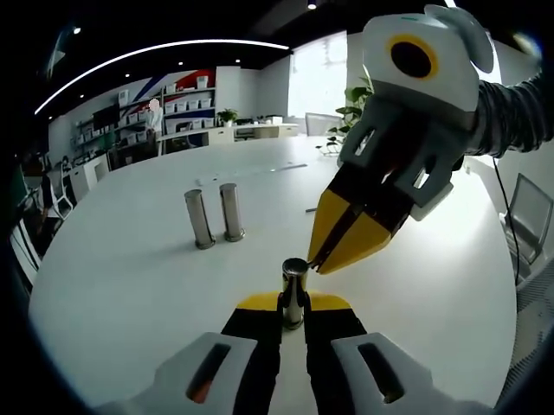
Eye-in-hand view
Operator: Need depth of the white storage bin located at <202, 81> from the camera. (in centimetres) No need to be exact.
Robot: 369
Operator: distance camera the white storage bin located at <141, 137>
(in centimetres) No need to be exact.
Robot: 340
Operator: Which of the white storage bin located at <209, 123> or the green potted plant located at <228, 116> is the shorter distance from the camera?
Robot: green potted plant
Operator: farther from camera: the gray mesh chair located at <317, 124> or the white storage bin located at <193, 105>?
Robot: white storage bin
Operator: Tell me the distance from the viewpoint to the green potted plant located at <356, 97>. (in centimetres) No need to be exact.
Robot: 64
